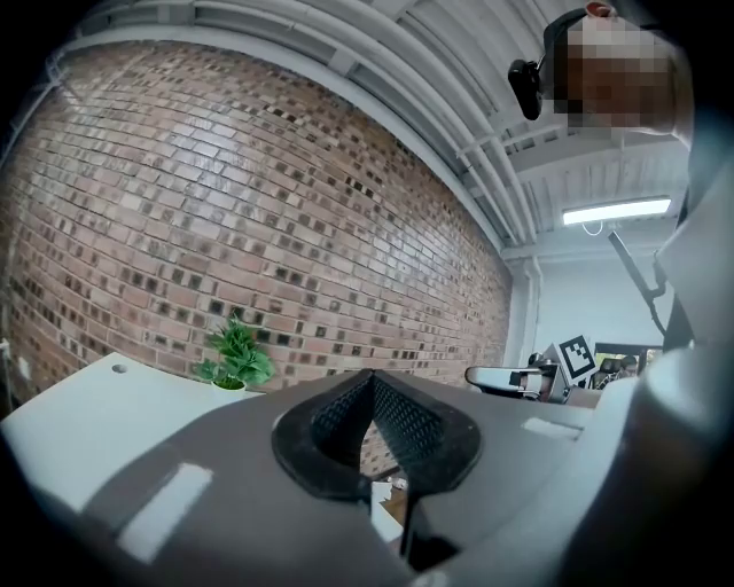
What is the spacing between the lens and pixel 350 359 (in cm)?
77.8

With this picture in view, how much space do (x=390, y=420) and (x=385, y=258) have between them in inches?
33.75

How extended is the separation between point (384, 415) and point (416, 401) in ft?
0.10

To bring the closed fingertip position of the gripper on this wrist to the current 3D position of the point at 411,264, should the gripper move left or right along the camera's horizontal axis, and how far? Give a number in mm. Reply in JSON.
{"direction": "right", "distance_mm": 243}

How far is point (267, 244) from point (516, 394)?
776 mm

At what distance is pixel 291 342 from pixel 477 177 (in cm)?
181.7

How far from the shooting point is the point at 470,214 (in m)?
1.54

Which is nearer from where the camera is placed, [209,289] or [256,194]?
[209,289]

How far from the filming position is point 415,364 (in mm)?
1031

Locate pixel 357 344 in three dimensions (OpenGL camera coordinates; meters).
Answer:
(-0.055, -0.260, -0.799)

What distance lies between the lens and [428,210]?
3.687ft

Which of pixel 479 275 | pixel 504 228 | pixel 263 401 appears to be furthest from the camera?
pixel 504 228

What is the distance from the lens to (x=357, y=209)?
804 millimetres

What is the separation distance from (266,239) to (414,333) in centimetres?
91.8

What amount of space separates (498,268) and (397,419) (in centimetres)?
260.0

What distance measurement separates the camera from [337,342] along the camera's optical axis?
0.74 meters

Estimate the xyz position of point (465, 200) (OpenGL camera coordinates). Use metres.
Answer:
(0.950, 0.890, -1.471)

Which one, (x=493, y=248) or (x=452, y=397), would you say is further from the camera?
(x=493, y=248)

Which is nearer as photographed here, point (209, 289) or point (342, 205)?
point (209, 289)

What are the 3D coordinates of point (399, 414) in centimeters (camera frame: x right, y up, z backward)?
(1.5, -6.1, -7.3)

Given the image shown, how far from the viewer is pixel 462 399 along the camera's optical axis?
66 mm

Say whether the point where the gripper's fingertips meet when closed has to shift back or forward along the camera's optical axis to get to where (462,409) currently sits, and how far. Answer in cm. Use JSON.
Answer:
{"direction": "back", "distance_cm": 5.2}

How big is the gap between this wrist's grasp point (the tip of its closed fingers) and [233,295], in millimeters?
634

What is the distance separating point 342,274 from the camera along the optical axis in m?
0.76

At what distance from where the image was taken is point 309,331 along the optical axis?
67.4cm

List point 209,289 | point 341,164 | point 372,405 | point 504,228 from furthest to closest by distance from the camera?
1. point 504,228
2. point 341,164
3. point 209,289
4. point 372,405

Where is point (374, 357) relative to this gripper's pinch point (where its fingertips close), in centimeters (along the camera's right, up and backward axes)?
(2.1, -29.3, -74.4)
